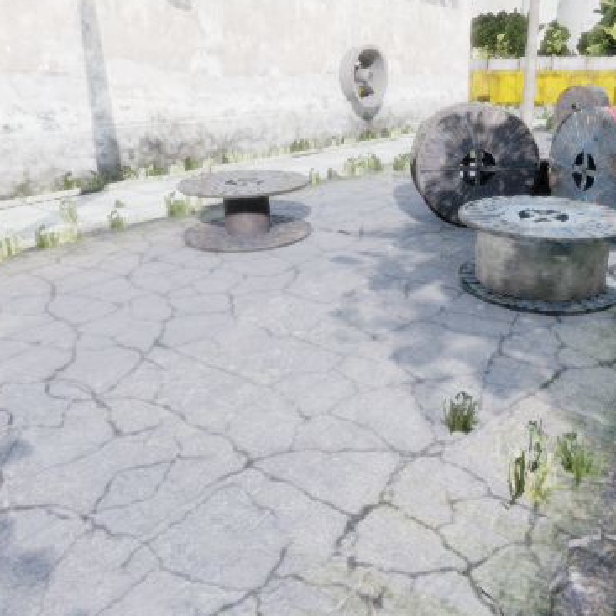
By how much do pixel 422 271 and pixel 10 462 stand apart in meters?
4.84

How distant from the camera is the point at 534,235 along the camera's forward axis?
5.49m

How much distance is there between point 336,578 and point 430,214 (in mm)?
7718

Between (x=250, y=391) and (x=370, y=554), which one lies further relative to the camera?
(x=250, y=391)

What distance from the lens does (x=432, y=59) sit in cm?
2184

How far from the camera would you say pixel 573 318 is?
18.5 ft

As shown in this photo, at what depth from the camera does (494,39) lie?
44.8 m

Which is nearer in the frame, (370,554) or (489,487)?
(370,554)

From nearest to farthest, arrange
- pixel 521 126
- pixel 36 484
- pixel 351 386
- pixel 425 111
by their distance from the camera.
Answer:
pixel 36 484 < pixel 351 386 < pixel 521 126 < pixel 425 111

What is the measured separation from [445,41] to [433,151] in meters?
17.4

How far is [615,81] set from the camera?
1225 inches

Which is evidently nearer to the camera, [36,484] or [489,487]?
[489,487]

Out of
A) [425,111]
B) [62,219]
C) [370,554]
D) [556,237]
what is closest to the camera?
[370,554]

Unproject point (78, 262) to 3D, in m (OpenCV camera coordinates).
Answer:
(-3.19, -0.72, 8.19)

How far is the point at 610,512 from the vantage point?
326 centimetres

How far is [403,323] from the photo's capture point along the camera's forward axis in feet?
19.0

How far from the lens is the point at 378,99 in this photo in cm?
1889

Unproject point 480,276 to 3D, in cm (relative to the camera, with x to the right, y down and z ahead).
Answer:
(218, -41, 650)

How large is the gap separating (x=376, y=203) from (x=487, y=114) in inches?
127

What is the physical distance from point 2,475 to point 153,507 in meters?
1.16

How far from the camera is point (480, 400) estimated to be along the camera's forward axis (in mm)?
4454

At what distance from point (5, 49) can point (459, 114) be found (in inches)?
364

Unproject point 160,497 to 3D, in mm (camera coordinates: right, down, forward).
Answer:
(-896, 1160, 3840)
